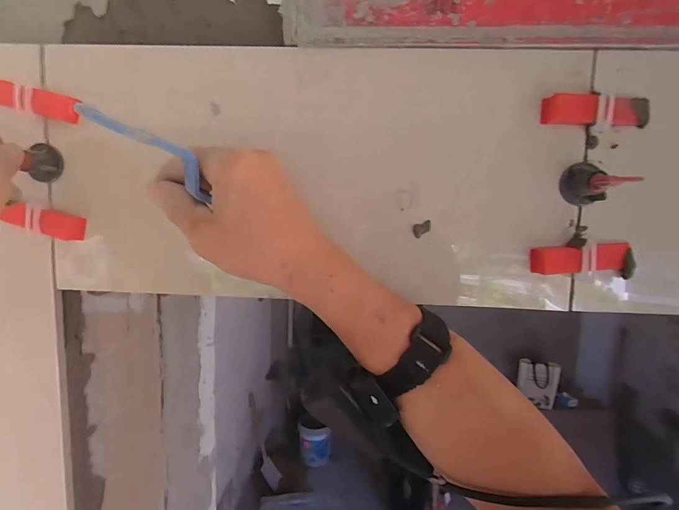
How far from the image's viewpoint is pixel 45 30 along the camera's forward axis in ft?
1.106

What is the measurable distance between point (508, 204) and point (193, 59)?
0.278 m

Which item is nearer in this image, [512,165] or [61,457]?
[512,165]

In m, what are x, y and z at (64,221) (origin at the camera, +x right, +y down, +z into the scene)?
(-0.230, -0.028, 0.322)

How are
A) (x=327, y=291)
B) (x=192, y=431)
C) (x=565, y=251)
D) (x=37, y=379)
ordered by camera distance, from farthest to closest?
(x=192, y=431), (x=37, y=379), (x=565, y=251), (x=327, y=291)

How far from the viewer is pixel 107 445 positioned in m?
0.419

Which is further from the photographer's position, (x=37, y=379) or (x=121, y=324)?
(x=121, y=324)

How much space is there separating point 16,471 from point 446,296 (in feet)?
1.390

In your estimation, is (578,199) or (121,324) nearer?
(578,199)

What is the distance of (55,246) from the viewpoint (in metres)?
0.335

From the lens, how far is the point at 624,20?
283 millimetres

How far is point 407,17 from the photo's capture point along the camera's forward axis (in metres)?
0.291

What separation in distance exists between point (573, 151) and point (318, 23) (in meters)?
0.223

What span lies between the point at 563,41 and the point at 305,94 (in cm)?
20.0

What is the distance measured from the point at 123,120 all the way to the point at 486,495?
0.387m

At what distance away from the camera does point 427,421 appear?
9.88 inches

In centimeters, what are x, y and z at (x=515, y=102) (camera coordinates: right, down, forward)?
(13.7, -11.9, 29.9)

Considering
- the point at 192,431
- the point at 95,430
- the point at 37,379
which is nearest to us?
the point at 37,379

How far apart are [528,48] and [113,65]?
32.5 cm

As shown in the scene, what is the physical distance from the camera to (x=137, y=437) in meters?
0.475

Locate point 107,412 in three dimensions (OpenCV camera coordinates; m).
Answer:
(-0.252, 0.171, 0.418)

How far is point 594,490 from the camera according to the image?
0.242 meters

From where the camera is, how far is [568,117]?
11.42 inches
